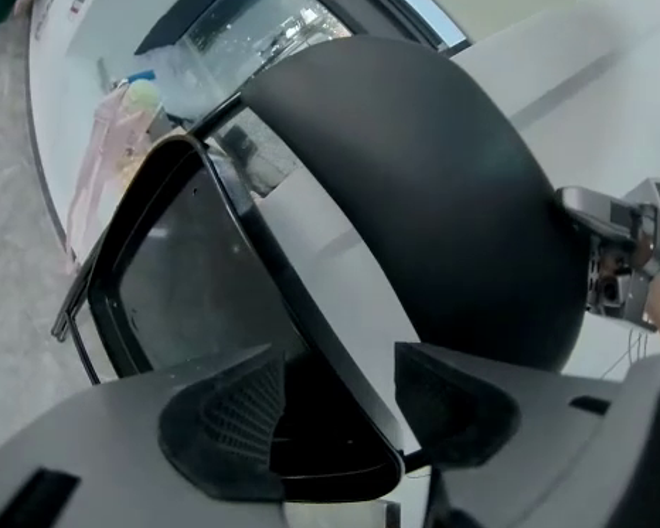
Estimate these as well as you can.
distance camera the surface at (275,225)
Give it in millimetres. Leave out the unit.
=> 283
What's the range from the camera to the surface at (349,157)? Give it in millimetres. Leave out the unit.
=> 171
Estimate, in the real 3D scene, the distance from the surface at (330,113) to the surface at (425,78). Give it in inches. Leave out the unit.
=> 3.7
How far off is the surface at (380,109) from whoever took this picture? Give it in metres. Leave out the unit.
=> 0.153
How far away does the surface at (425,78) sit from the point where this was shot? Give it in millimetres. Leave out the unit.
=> 139
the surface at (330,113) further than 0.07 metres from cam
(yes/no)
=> yes
